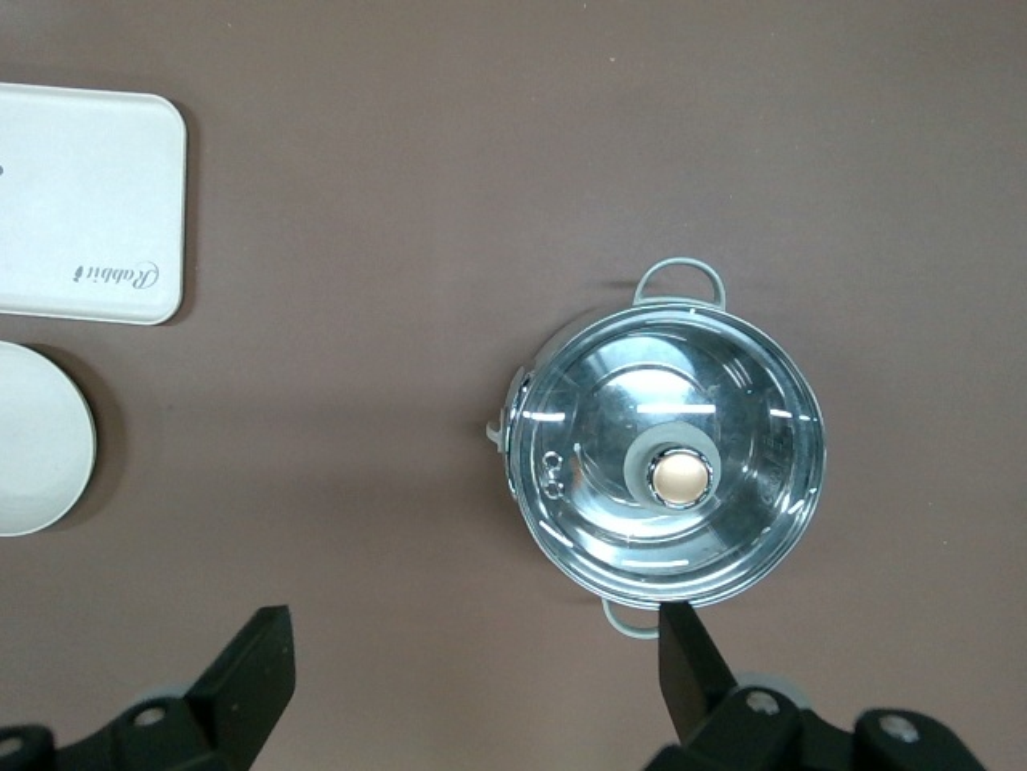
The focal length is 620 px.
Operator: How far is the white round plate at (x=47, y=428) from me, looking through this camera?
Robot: 63 centimeters
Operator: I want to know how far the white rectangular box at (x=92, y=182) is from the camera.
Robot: 61 centimeters
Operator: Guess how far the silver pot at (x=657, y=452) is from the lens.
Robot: 43 centimeters
